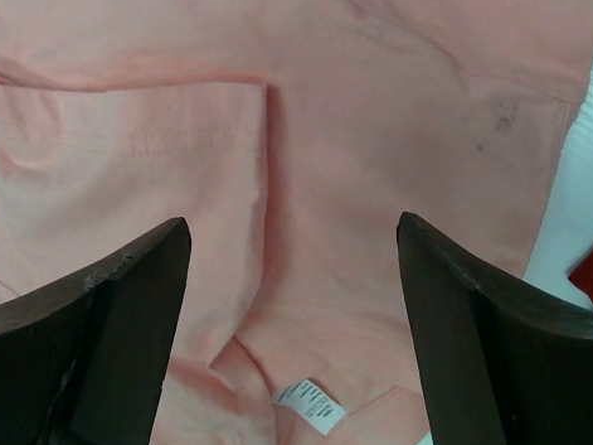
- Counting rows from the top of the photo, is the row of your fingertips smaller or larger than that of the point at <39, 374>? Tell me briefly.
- The row number is smaller for the fingertips.
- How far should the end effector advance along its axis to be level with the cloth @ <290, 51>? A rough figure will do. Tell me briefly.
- 0.08 m from the fingertips.
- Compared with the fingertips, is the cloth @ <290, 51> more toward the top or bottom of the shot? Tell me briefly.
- The cloth @ <290, 51> is nearer the top of the shot than the fingertips.
